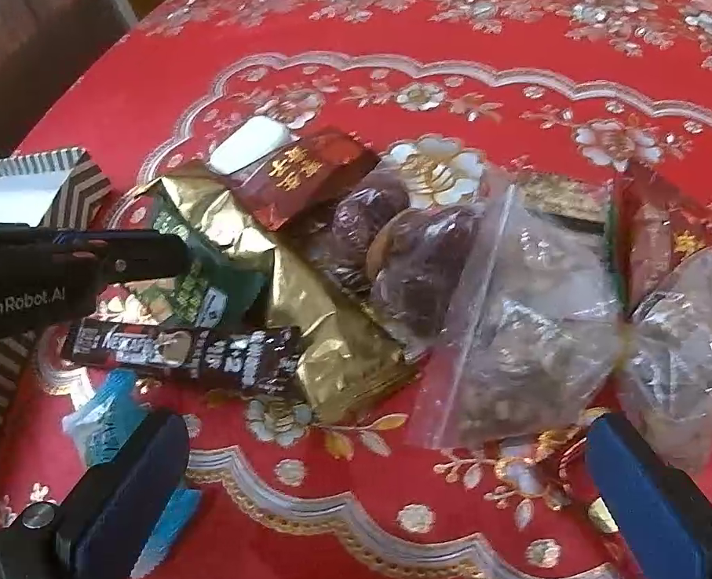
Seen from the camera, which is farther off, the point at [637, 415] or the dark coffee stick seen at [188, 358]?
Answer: The dark coffee stick seen at [188, 358].
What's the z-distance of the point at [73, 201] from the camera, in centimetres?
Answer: Approximately 26.0 centimetres.
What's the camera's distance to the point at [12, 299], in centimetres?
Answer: Approximately 9.8 centimetres.
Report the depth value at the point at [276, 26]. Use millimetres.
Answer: Approximately 362 millimetres.
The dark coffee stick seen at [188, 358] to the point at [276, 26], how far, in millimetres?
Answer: Approximately 304 millimetres.
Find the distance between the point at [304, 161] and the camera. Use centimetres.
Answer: Approximately 22.4 centimetres.
